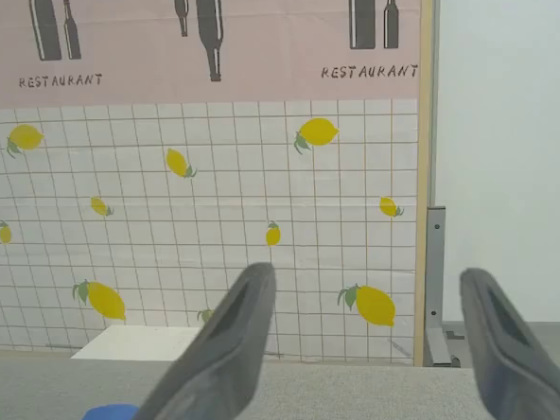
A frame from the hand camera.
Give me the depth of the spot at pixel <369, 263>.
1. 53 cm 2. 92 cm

2.

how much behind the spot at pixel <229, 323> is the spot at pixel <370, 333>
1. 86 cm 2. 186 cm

1.

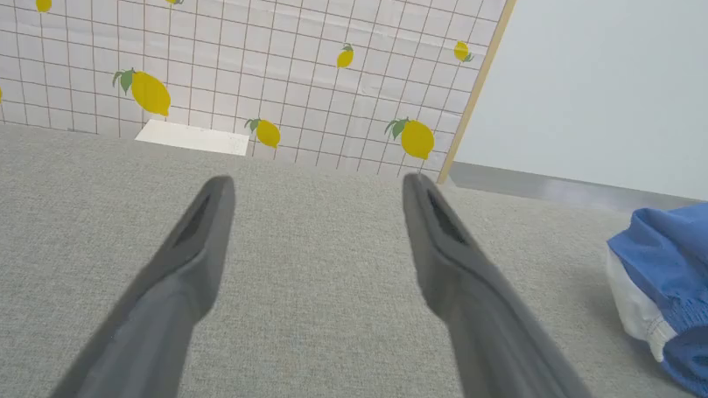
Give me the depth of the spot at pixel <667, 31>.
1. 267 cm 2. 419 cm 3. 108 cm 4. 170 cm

3.

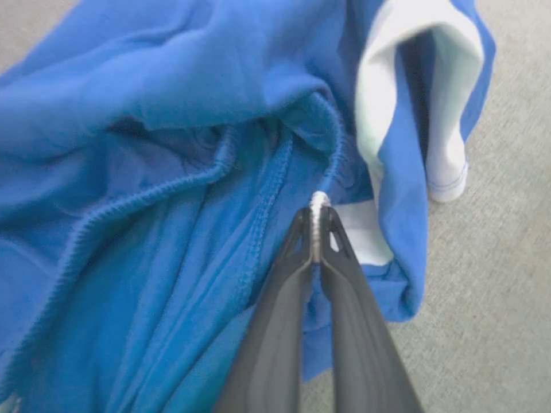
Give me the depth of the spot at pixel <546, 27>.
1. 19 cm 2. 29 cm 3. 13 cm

1.

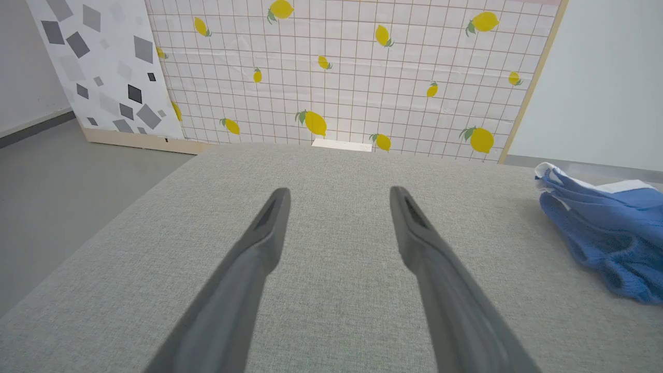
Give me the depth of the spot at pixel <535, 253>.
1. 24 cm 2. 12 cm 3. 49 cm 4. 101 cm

1.

